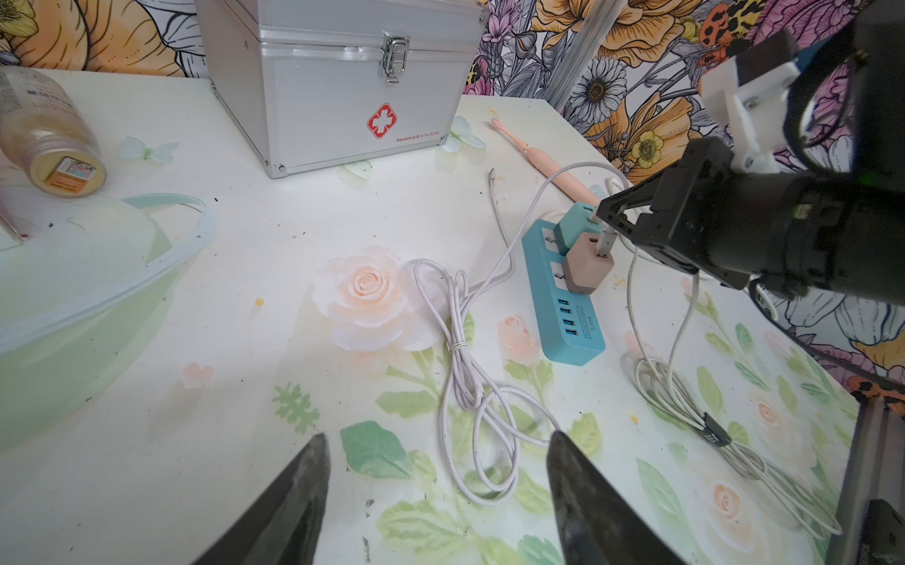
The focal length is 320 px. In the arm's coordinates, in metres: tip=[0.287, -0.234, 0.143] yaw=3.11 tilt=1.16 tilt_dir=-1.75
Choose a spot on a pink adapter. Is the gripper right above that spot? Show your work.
Pink adapter: at (585, 269)
Spot straight below the gripper: (372, 498)
Offset right in the picture ≈ 0.180 m
Offset up in the picture ≈ 0.181 m
Picture right, in the arm's axes = (cos(yaw), sin(yaw)) = (cos(3.11), sin(3.11)) = (-1.000, 0.032)
Picture up, in the arm's axes = (-sin(yaw), cos(yaw)) = (-0.032, -1.000)
Move = offset right * picture right + offset up * picture up = 0.180 * (-1.000, 0.032) + 0.181 * (-0.032, -1.000) = (-0.186, -0.175) m
Target = tip + move = (0.287, -0.234) + (-0.186, -0.175) = (0.101, -0.409) m
Distance to move = sqrt((-0.186)^2 + (-0.175)^2) = 0.255 m
Lined up (within 0.02 m)? 0.255 >= 0.02, so no
